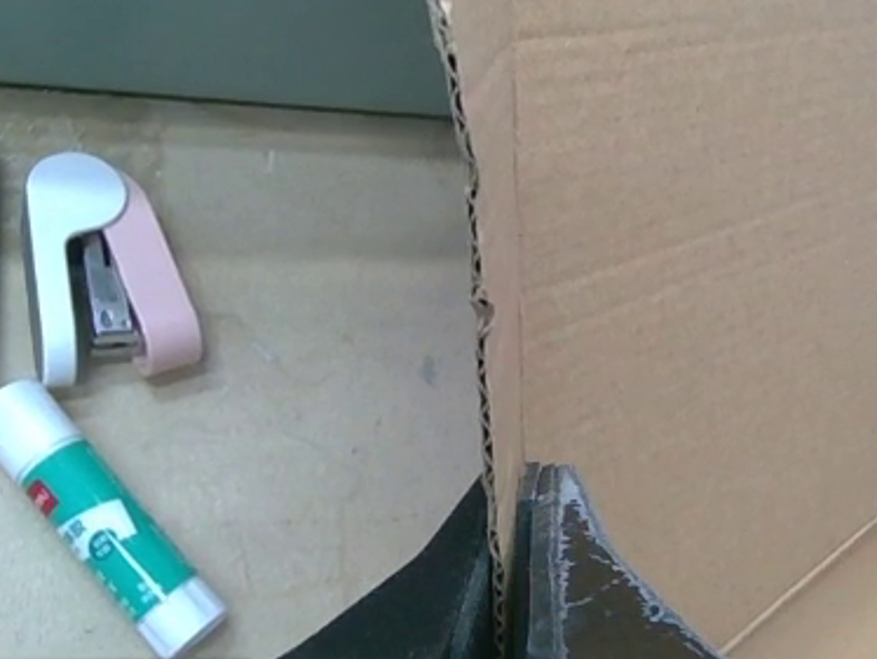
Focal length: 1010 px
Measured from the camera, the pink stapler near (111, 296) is 283 millimetres away.
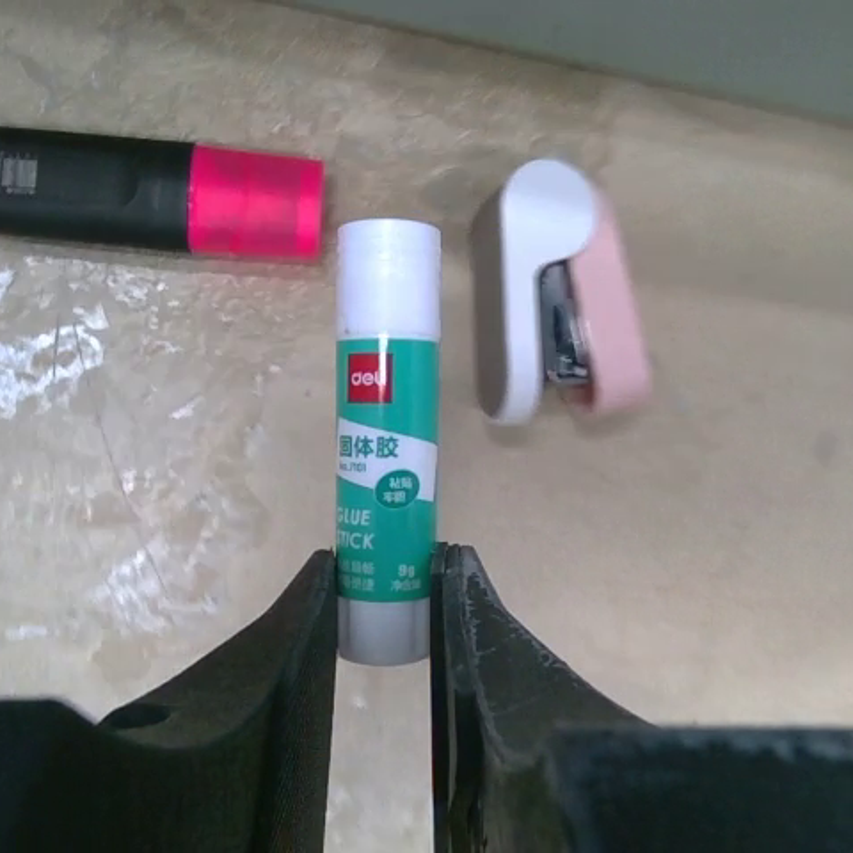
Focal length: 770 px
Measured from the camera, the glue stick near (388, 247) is 130 millimetres away.
